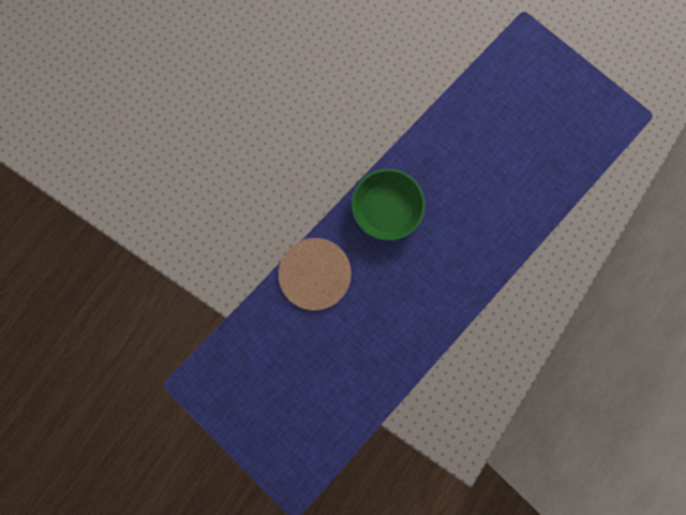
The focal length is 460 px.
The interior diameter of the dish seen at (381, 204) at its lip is 82 mm.
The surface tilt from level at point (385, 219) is 0°.
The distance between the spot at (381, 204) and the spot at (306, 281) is 132 mm.
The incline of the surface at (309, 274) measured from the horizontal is 0°.
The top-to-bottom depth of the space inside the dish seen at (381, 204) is 16 mm.
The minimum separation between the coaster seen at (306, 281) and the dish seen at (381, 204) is 37 mm.
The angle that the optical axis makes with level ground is 82°.
